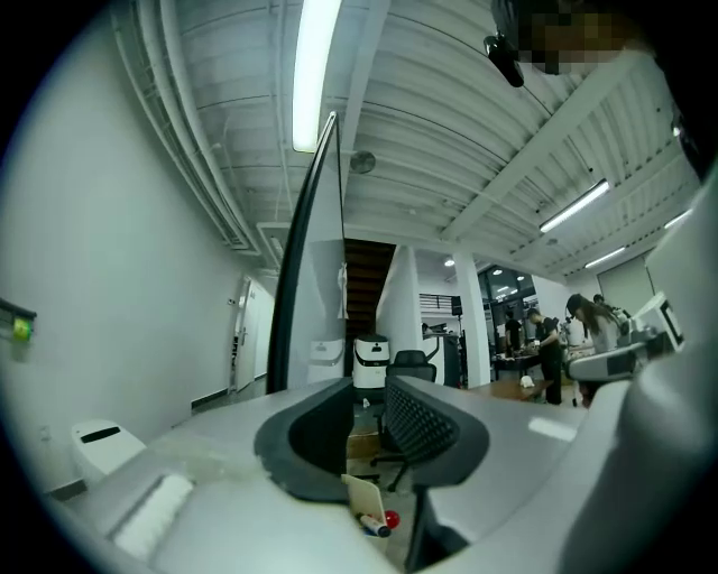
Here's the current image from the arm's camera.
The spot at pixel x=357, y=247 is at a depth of 251 cm.
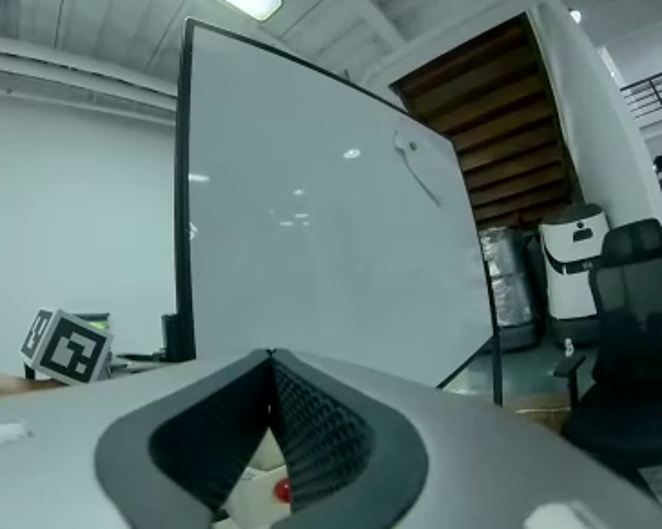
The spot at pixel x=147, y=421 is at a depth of 6 cm.
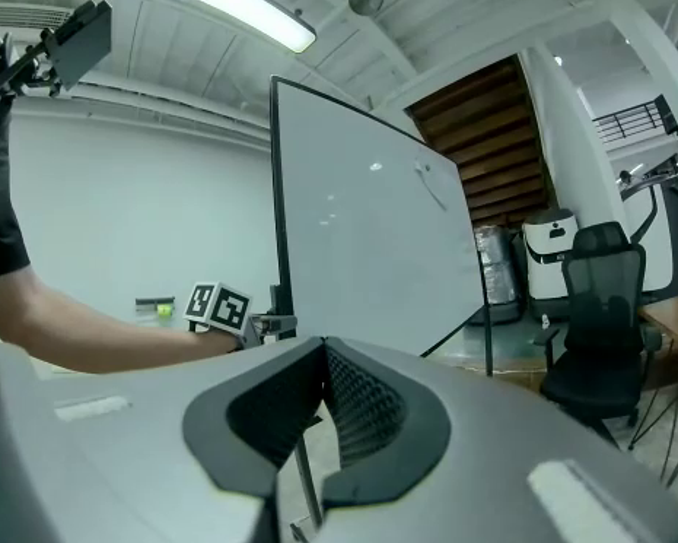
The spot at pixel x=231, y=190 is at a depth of 186 cm.
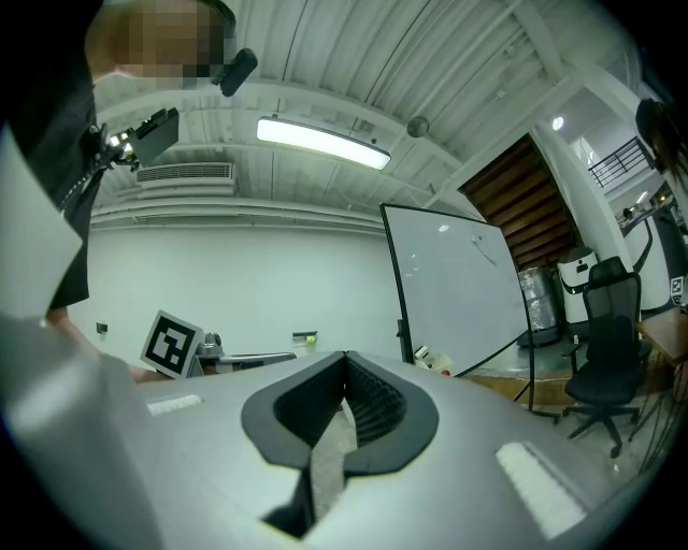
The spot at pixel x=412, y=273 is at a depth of 69 cm.
